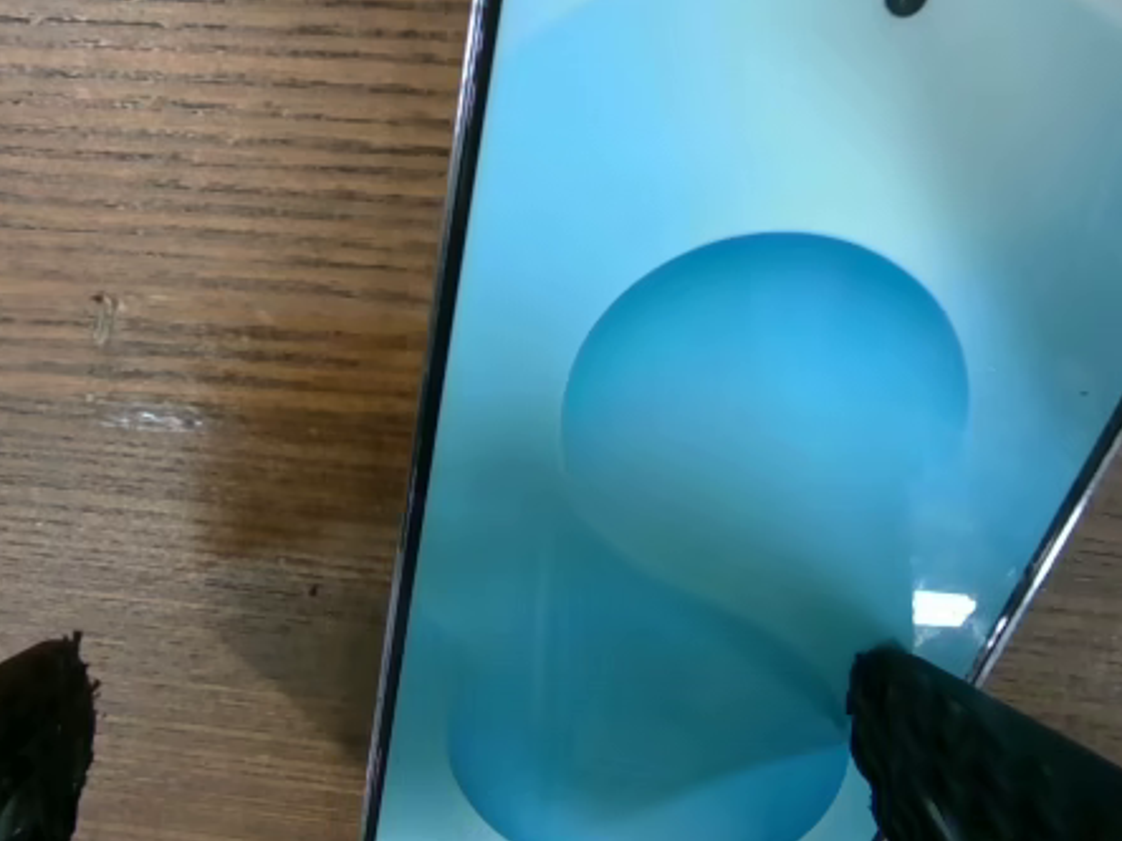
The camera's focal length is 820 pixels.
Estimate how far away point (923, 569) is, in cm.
9.0
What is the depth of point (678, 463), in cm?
8.8
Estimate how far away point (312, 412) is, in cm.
9.9
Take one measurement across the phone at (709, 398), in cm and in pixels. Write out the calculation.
Actual size ≈ 7.0 cm
Opposite edges: (430, 360), (1111, 453)
Size in pixels = sqrt((1111 - 430)^2 + (453 - 360)^2) = 687 px
